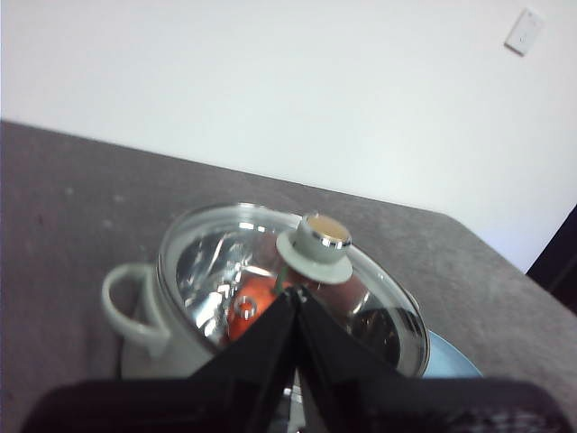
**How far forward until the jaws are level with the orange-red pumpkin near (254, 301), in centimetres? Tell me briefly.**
Approximately 20.5 centimetres.

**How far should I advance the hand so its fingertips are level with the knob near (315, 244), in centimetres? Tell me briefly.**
About 17.6 centimetres, forward only.

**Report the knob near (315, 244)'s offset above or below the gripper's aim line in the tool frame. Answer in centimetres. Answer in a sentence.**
Move 5.9 centimetres down.

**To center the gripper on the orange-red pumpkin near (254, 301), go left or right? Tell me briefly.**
Left, no doubt.

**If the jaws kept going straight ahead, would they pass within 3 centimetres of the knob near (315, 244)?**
nope

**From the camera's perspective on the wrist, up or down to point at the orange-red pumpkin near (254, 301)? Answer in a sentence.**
It's down.

